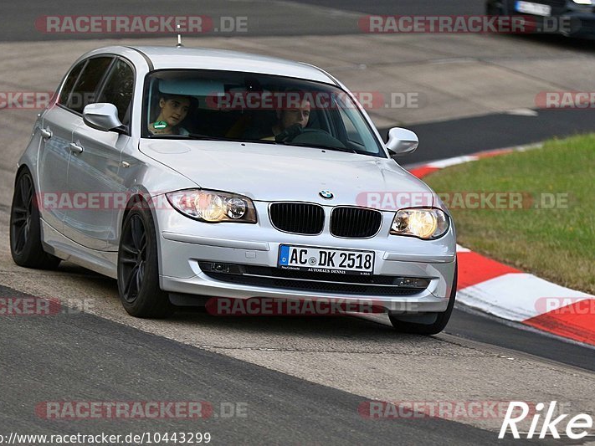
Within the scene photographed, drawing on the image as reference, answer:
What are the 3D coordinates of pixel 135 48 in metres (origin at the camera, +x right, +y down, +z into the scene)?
(-1.10, -1.19, 17.57)

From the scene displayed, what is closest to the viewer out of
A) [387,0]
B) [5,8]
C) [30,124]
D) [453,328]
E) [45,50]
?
[453,328]

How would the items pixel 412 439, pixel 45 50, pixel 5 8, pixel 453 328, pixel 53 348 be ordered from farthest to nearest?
pixel 5 8 > pixel 45 50 > pixel 453 328 > pixel 53 348 > pixel 412 439

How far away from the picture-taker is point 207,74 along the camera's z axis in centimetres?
1663

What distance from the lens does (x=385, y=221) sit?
14.7 meters

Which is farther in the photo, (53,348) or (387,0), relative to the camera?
(387,0)

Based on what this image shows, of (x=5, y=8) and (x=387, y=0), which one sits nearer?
(x=5, y=8)

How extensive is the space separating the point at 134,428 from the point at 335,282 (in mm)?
4007

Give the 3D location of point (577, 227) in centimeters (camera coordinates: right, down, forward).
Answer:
(260, 4, 2406)

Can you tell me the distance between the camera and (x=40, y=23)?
47809mm

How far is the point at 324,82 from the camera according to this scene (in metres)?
17.7

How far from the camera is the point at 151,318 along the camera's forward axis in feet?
48.2

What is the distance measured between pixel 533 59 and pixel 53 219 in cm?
3072

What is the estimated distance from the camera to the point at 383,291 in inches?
580

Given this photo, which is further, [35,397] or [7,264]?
[7,264]

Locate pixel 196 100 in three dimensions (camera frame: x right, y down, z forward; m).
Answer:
(-0.64, -0.77, 16.29)

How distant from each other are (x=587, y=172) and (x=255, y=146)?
46.1 feet

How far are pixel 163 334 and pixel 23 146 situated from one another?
627 inches

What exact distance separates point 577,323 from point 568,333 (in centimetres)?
27

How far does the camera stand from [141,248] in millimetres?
14763

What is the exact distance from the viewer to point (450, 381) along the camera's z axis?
13113 millimetres

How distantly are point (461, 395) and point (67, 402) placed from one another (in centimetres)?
230

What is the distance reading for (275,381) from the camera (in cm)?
1226
